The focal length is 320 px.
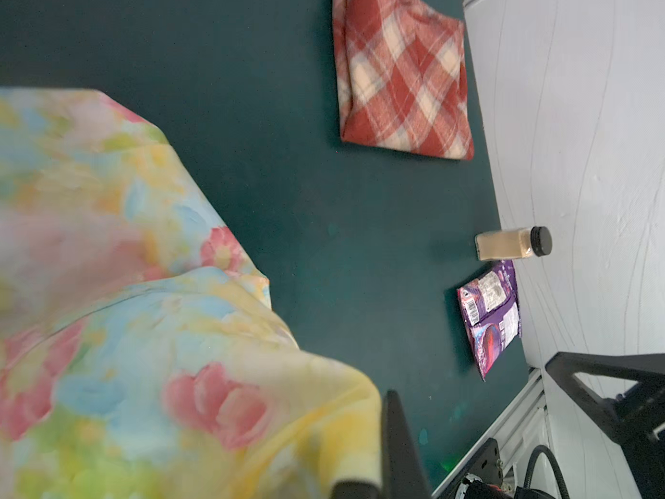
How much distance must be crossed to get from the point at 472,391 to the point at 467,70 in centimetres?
51.6

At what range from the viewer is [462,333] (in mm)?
470

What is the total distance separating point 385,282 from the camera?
0.39m

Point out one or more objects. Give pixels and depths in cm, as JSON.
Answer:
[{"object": "little jar", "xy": [512, 244], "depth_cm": 45.7}, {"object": "purple packet", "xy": [489, 314], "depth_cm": 47.6}]

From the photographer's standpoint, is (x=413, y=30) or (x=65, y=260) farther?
(x=413, y=30)

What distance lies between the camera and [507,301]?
0.51 meters

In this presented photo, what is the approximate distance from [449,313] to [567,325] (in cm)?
25.6

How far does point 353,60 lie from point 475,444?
0.52 metres

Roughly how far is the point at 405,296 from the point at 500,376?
0.853 ft

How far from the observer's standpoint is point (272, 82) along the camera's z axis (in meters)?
0.33

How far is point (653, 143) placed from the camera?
0.39 m

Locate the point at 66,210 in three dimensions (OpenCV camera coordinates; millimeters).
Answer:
(-155, -23, 215)

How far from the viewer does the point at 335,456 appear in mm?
76

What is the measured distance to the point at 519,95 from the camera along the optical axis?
1.679 feet

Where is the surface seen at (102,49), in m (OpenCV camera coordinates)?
(-0.168, -0.139, 0.260)

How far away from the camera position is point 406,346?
1.323 feet

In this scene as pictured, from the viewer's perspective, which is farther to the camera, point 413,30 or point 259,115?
point 413,30

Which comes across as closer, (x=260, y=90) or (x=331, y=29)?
(x=260, y=90)
